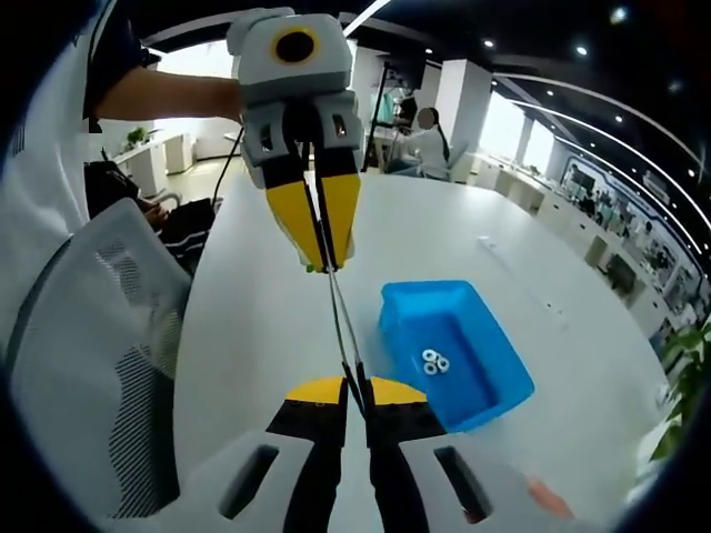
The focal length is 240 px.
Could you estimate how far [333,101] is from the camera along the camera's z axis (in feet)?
0.426

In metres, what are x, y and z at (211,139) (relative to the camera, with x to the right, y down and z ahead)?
(-2.589, -2.344, 3.079)

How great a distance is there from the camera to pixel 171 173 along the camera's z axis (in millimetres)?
2735

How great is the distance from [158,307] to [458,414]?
0.367 meters

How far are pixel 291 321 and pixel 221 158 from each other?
176.95 inches

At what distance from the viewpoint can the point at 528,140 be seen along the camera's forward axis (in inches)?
144.81

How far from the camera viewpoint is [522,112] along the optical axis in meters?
3.294

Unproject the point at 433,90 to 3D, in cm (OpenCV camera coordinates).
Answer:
(137.0, -328.0, 315.7)

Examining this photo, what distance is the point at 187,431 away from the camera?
5.12 inches

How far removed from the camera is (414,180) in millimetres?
825

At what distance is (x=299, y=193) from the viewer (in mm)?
110

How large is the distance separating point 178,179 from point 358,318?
3801 millimetres

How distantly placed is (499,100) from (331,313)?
5.265 meters

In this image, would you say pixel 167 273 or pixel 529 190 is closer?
pixel 167 273

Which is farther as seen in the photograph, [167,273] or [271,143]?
[167,273]

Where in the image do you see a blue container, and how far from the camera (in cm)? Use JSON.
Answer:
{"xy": [489, 343], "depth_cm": 22.9}

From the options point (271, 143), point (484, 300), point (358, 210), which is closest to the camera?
point (271, 143)

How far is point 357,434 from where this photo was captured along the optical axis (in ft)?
0.554
